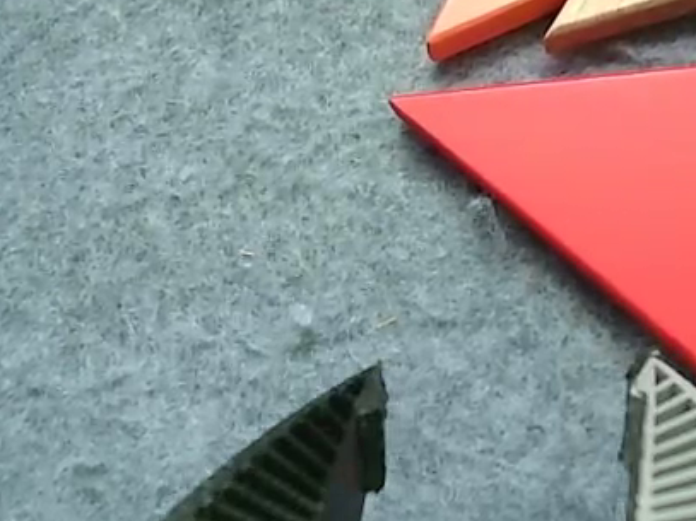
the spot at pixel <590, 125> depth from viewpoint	0.147 metres
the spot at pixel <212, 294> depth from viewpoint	0.175 metres
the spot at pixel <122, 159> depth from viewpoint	0.190 metres
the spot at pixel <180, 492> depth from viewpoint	0.168 metres
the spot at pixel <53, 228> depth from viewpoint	0.192 metres
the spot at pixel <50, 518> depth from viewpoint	0.176 metres
